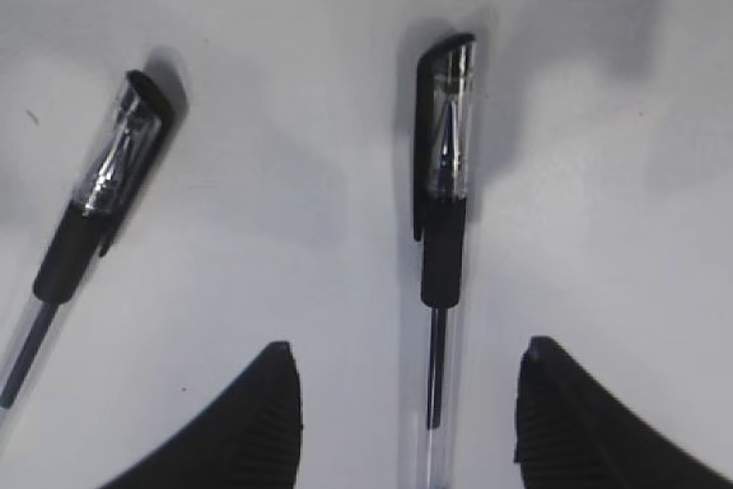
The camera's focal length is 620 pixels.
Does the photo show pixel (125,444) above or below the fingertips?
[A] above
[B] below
B

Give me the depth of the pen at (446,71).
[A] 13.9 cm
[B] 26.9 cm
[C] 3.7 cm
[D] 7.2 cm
A

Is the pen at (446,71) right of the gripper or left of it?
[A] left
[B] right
B

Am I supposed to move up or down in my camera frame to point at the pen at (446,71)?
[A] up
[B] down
A

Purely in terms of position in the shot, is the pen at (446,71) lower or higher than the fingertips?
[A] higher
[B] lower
A

